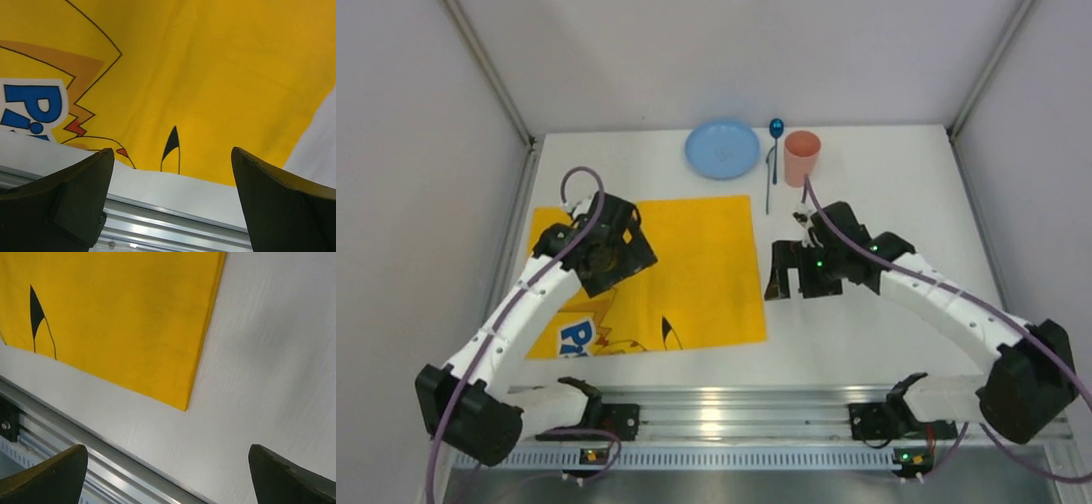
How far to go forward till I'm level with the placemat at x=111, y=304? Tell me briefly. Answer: 0.175 metres more.
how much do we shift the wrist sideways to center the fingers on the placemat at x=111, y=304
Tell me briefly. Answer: 0.058 metres left, roughly.
